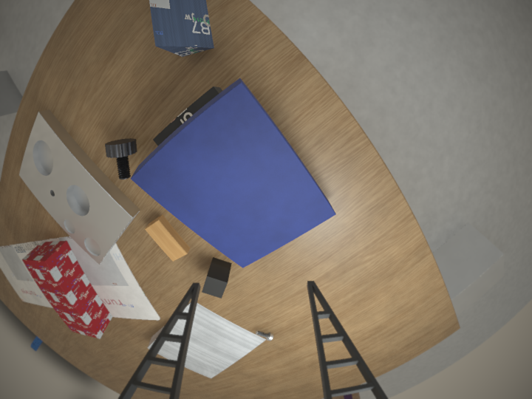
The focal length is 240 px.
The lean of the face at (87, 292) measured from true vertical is 0 degrees.
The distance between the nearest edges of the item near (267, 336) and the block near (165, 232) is 19.6 cm.
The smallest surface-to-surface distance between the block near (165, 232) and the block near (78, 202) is 2.1 cm.
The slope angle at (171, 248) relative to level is 0 degrees.
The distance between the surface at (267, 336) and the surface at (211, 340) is 10.7 cm.
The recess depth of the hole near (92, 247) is 0.4 cm.
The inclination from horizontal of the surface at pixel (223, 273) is 90 degrees.
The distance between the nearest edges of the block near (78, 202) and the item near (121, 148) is 2.8 cm.
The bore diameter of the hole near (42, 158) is 5.3 cm.
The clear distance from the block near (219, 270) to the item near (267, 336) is 12.9 cm.
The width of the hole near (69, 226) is 2.5 cm.
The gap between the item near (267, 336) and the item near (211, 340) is 1.3 cm.
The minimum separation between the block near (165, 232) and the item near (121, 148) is 6.3 cm.
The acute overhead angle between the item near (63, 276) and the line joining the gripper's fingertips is 84 degrees.
